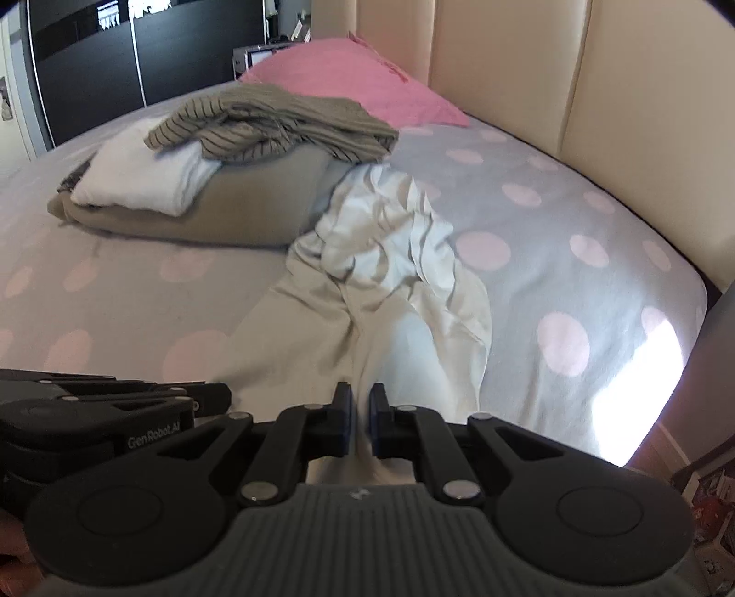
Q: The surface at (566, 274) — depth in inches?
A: Somewhere near 14.8 inches.
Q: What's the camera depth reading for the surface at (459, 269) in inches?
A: I'd say 13.8 inches.
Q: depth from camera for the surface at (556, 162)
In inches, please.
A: I'd say 24.9 inches.
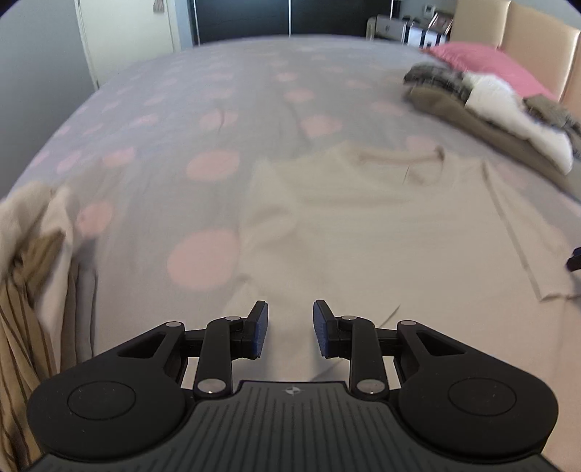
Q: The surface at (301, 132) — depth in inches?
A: Somewhere near 15.5 inches.
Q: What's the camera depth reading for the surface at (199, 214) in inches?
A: I'd say 11.1 inches.
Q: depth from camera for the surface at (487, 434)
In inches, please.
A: I'd say 1.4 inches.
